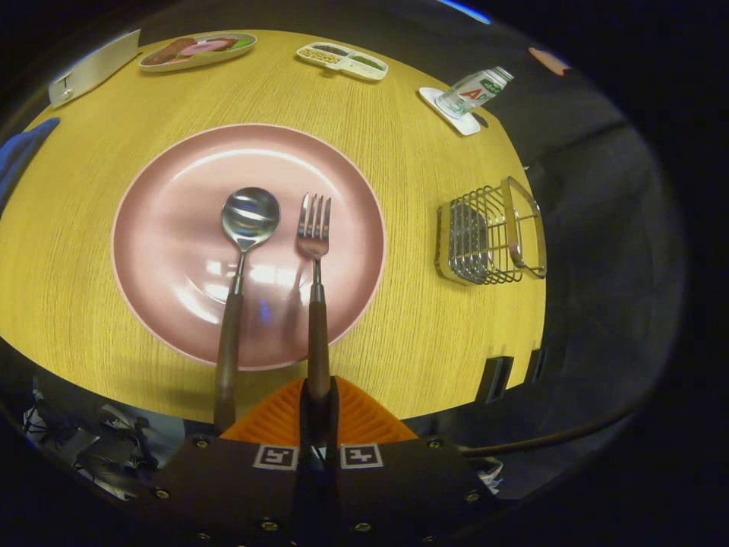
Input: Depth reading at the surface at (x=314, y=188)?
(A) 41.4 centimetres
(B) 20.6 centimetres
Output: B
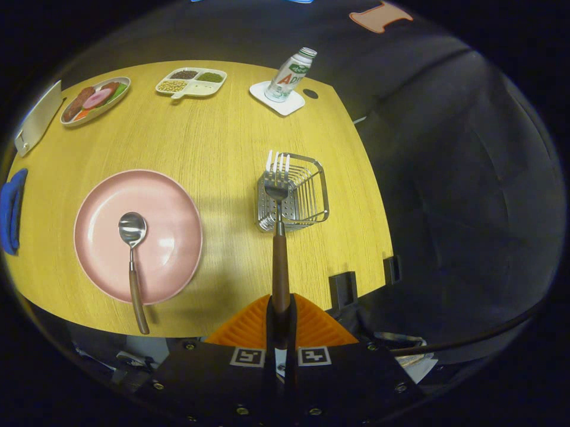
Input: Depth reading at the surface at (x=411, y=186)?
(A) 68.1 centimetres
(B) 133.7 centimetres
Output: A
